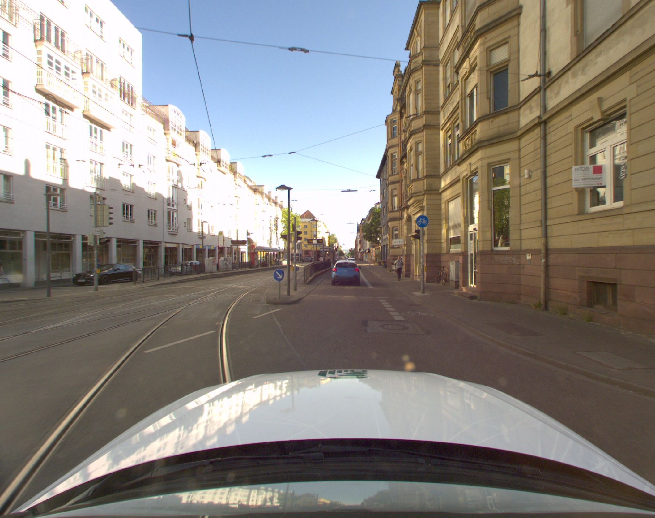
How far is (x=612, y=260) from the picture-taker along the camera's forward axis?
246 inches

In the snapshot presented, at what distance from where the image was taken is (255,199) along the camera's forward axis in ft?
216

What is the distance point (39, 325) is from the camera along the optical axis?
653 cm

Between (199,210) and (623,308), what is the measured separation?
42.2m

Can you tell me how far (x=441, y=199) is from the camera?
705 inches

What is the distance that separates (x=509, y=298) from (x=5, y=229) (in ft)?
85.7

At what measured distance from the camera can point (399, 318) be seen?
7008 millimetres

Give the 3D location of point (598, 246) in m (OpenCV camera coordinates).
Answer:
(6.17, -0.28, 6.57)

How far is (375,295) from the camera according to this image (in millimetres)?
11748

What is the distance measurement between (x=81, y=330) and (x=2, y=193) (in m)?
19.3

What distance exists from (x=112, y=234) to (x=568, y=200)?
3056 cm

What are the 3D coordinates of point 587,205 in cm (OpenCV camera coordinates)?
(625, -126, 694)

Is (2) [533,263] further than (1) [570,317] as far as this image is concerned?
Yes

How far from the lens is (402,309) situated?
26.9 ft

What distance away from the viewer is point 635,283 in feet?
18.8

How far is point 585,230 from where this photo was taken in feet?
23.0

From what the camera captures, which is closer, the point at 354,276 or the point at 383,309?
the point at 383,309

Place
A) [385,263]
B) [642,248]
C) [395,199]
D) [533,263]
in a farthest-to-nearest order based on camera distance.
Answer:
1. [385,263]
2. [395,199]
3. [533,263]
4. [642,248]

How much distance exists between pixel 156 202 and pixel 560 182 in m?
34.1

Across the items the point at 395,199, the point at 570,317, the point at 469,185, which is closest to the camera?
the point at 570,317

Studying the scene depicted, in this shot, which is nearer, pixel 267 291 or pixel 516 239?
pixel 516 239

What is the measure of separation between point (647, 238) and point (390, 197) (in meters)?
27.4

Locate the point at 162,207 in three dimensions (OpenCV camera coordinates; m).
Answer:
(-17.64, -5.49, 32.74)
